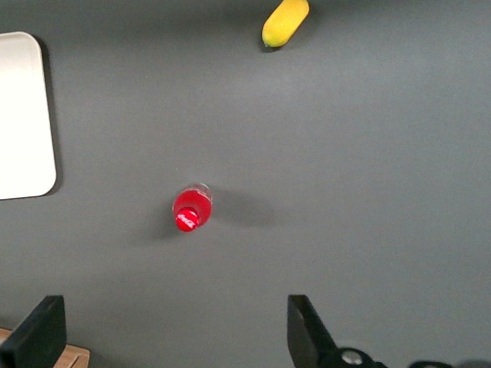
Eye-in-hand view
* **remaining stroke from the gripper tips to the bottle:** 30.7 centimetres.
